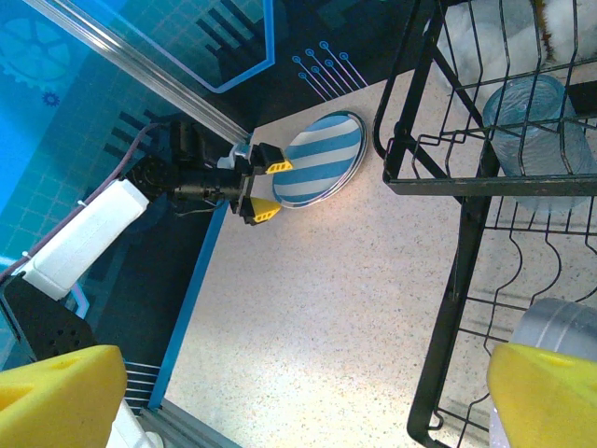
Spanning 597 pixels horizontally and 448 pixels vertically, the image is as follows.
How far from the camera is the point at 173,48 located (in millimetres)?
792

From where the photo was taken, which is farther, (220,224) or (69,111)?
(220,224)

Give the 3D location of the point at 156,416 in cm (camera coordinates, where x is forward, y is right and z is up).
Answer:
(78.4, -31.1, -40.9)

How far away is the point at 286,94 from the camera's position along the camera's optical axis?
840 mm

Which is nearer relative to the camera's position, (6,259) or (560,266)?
(560,266)

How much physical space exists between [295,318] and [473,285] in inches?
11.71

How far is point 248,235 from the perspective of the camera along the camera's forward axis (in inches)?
32.30

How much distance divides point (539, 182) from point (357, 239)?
1.328ft

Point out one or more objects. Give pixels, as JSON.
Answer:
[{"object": "clear cup", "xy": [538, 148]}]

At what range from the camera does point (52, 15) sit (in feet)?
2.39

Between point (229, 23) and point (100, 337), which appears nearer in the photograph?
point (229, 23)

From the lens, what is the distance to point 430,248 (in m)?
0.51

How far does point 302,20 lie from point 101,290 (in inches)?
26.86

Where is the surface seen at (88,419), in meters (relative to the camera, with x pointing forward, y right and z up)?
(0.080, -0.047, -0.042)

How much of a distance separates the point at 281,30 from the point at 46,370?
2.360 feet

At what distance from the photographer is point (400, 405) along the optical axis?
450mm

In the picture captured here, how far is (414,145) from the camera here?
30.4cm

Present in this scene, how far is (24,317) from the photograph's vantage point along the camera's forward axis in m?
0.41
